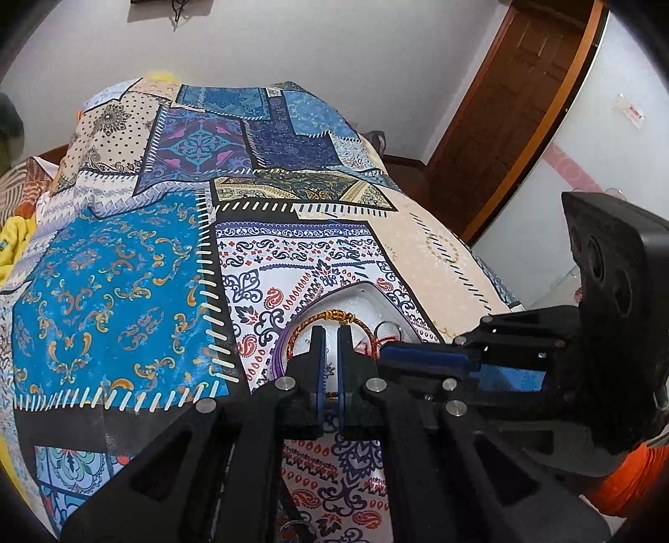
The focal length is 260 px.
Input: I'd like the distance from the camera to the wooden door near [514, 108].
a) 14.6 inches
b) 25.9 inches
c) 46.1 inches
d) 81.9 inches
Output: c
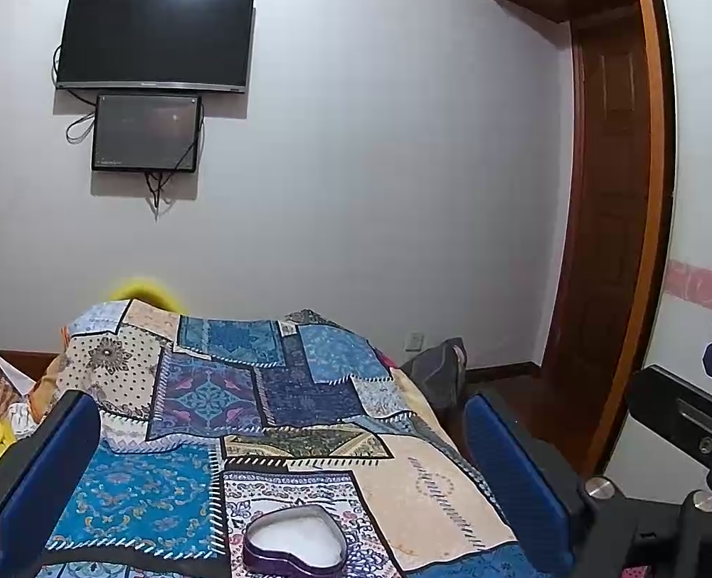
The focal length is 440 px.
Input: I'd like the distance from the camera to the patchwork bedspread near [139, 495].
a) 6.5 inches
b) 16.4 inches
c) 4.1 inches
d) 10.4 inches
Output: b
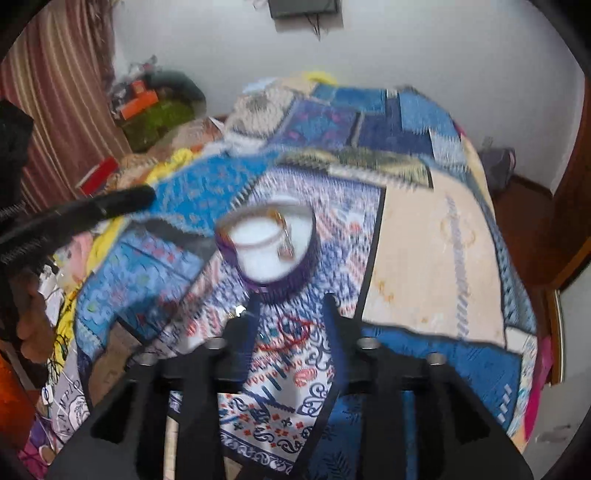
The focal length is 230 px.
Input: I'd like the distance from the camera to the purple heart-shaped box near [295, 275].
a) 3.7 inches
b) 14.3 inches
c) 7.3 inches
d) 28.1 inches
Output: c
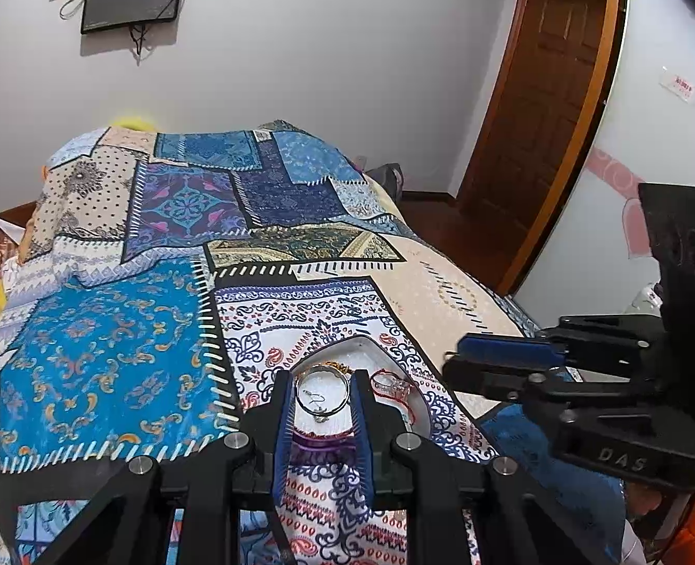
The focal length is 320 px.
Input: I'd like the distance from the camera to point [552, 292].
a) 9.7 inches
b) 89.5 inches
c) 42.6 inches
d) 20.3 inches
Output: c
